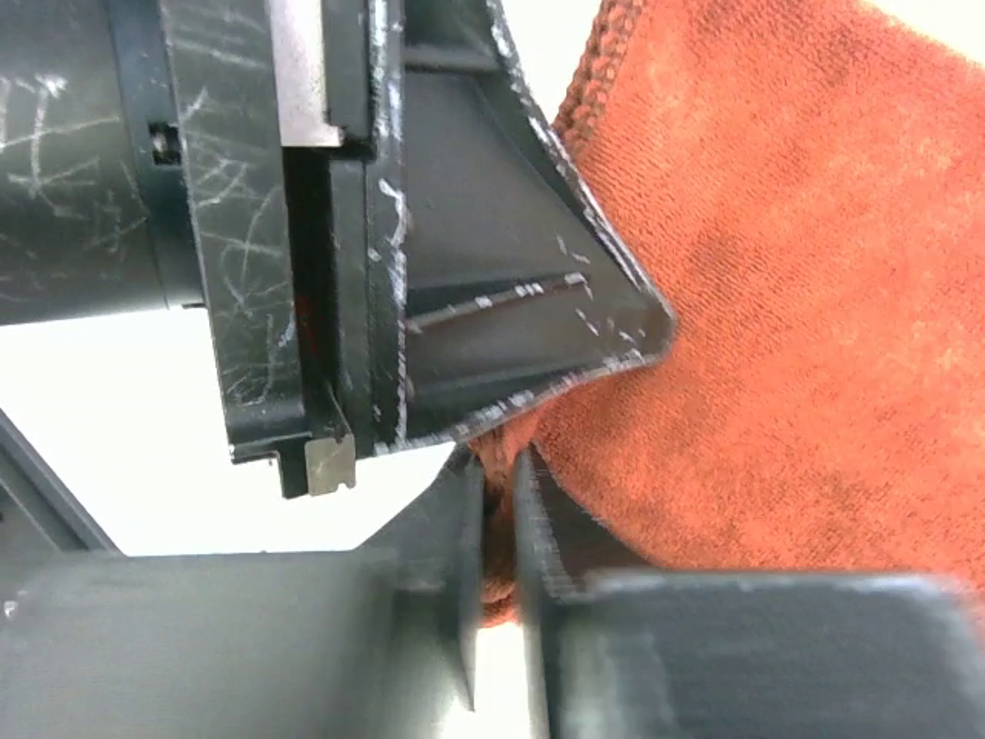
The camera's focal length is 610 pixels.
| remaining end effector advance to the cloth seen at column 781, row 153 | 4 cm |
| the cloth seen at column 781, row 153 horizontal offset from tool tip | 6 cm right |
